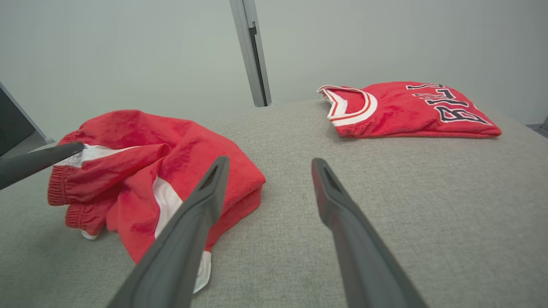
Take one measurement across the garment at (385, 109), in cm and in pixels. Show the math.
Physical size ≈ 21.2 cm
Endpoints: (330, 109), (478, 109)
Apparent size = 478 − 330 = 148 px
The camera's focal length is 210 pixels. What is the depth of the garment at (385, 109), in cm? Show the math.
Distance = focal length × physical size ÷ apparent size = 210 × 21.2 ÷ 148 = 30.1 cm
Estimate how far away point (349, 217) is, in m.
0.075
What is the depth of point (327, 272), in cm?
16.9
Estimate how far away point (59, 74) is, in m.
0.733
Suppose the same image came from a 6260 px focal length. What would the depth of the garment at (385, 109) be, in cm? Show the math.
Distance = focal length × physical size ÷ apparent size = 6260 × 21.2 ÷ 148 = 896.7 cm
